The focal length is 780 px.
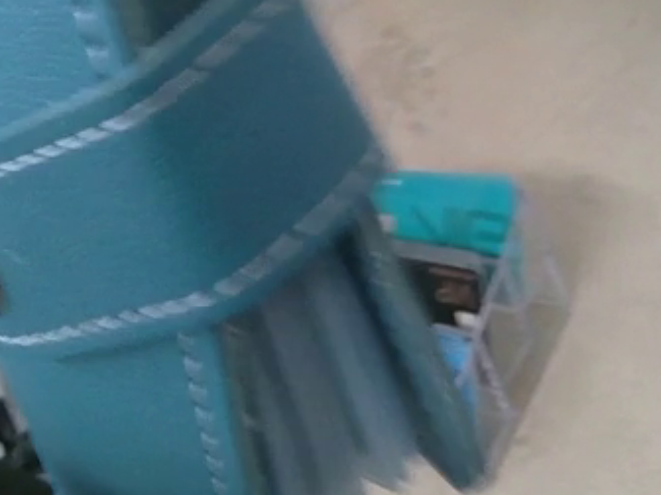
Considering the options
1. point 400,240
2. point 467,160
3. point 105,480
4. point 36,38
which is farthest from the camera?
point 467,160

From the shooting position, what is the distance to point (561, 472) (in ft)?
1.080

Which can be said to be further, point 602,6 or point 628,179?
point 602,6

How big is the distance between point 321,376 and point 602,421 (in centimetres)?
28.6

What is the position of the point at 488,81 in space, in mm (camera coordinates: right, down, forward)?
(102, -107, 501)

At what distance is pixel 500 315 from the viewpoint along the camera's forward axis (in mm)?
341

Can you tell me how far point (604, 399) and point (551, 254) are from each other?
8.5 centimetres

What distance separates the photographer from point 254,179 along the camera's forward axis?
60 mm

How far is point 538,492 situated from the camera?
13.00 inches

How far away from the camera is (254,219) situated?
0.200ft

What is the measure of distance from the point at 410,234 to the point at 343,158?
32.4cm

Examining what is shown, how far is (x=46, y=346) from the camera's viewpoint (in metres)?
0.073

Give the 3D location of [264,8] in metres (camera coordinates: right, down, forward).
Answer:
(-0.005, -0.018, 0.058)

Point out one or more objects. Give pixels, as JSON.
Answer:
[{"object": "clear case", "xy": [461, 279]}]

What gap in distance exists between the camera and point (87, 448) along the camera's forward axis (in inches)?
3.38

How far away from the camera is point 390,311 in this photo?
0.075 metres

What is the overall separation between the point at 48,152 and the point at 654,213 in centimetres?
35.7

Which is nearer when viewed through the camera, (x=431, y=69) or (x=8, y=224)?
(x=8, y=224)
